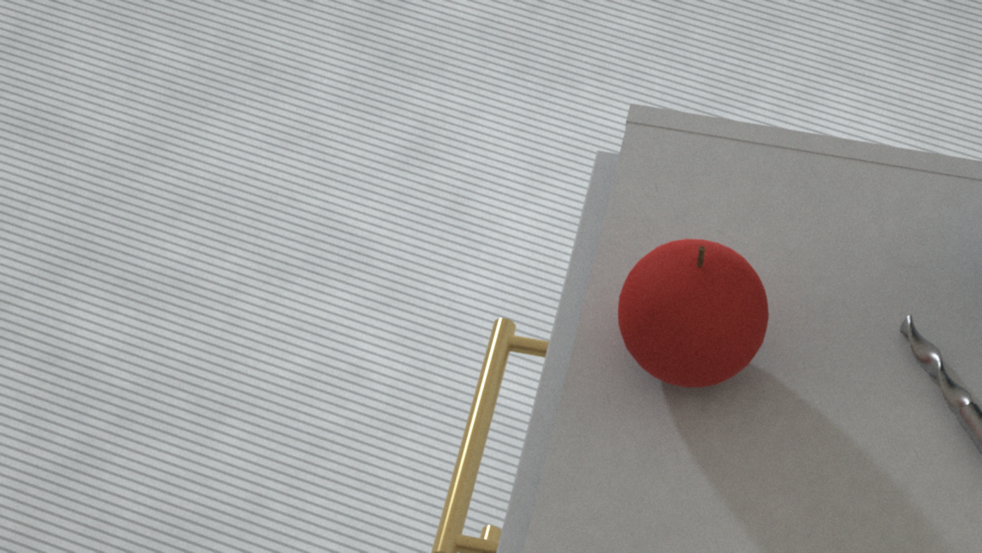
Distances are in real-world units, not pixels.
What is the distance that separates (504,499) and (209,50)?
53.1 centimetres

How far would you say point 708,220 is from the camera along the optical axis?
116.0 centimetres

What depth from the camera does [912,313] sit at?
1.126 meters

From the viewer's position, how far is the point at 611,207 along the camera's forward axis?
3.817 ft

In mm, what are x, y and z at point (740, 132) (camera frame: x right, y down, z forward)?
(115, -66, 1199)

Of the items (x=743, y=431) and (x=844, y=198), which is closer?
(x=743, y=431)

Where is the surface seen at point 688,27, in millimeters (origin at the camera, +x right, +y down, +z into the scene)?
(169, -213, 2228)

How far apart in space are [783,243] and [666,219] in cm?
5.3

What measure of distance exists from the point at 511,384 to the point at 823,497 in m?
0.898

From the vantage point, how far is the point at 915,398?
3.587 feet

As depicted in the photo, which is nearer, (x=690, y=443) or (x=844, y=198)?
(x=690, y=443)

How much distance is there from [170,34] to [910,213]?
114.1 cm

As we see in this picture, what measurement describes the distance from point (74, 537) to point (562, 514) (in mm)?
857

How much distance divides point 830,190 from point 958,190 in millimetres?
59

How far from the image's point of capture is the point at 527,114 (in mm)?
2146

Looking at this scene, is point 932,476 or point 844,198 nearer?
point 932,476

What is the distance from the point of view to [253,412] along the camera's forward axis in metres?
1.918

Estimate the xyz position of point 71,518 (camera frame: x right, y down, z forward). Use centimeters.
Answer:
(-29.7, 17.1, 184.5)

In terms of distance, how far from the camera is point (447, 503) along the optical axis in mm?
1149

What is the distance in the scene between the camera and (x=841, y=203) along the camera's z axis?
1.170m

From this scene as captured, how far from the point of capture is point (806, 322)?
1120mm
